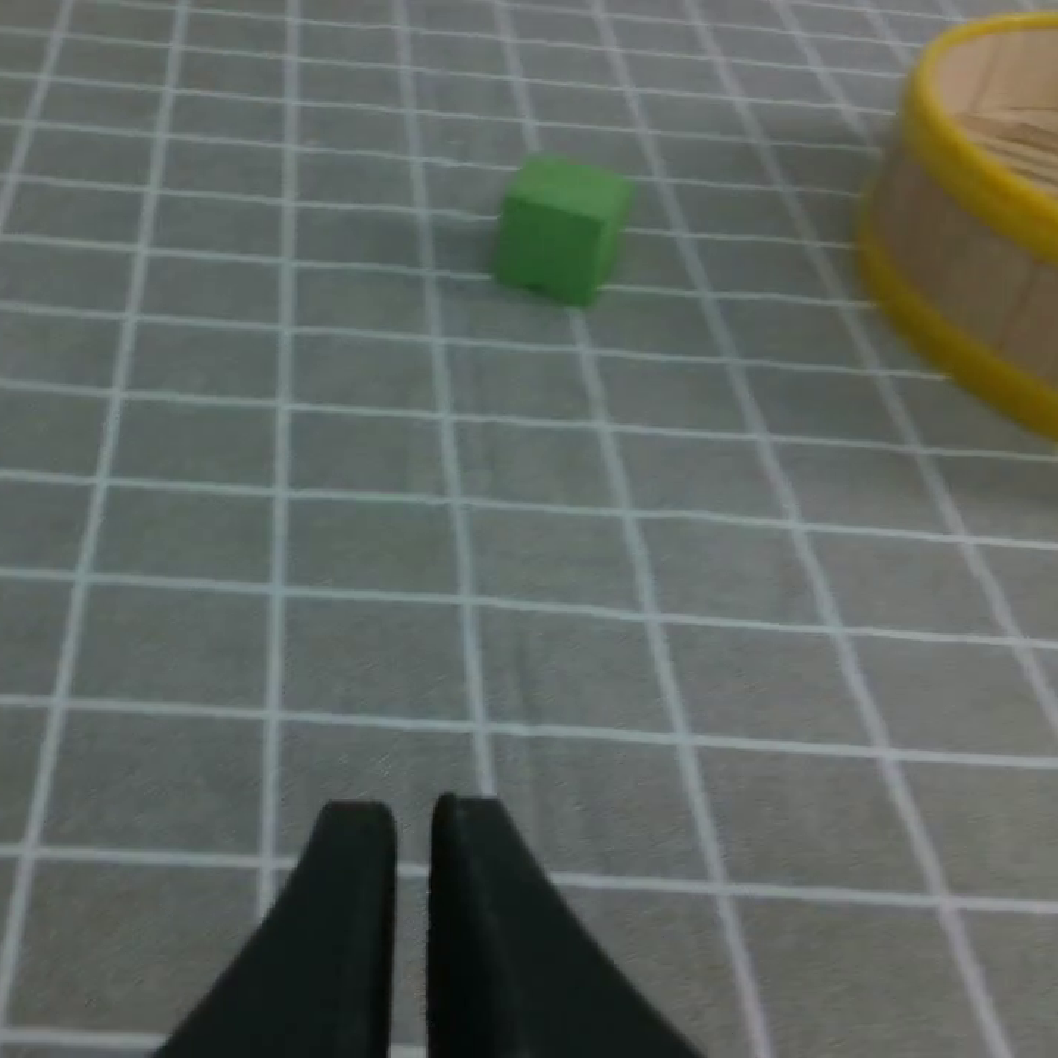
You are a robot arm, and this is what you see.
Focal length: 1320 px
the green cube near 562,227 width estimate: 4.0cm
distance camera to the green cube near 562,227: 41.2cm
